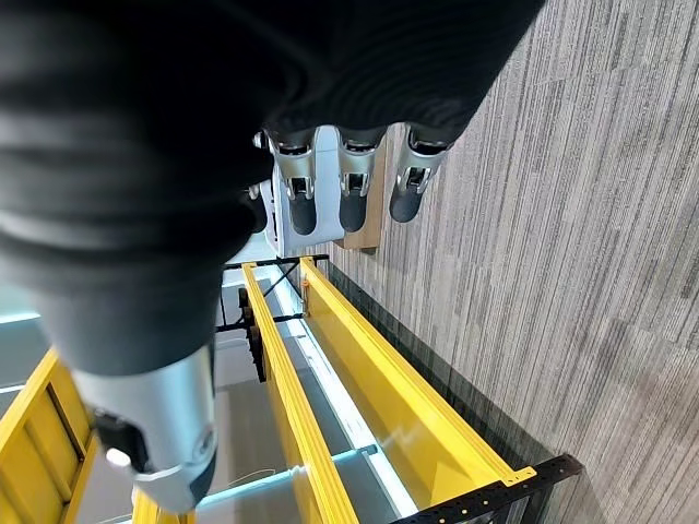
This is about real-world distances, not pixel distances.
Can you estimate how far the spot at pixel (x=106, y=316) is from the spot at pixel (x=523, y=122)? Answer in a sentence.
They're about 81.4 centimetres apart.
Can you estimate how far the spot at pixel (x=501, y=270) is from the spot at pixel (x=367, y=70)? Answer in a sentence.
They're about 82.7 centimetres apart.
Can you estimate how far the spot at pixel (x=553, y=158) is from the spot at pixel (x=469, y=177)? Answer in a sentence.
They're about 21.3 centimetres apart.
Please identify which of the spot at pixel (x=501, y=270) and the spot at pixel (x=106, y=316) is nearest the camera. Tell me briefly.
The spot at pixel (x=106, y=316), by the look of it.
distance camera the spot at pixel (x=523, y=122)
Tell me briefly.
Approximately 68.6 centimetres.
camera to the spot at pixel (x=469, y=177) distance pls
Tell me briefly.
Roughly 84.3 centimetres from the viewpoint.
